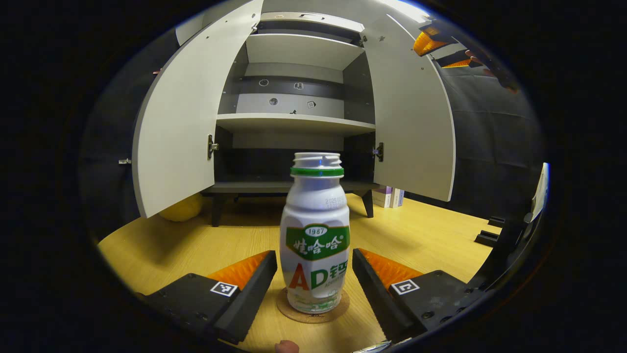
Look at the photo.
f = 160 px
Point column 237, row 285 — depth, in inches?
2.9

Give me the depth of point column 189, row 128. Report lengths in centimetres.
20.6

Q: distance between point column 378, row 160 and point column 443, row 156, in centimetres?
21.7

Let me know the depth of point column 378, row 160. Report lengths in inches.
17.2

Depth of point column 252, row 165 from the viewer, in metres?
0.614

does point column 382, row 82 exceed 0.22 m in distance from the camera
yes

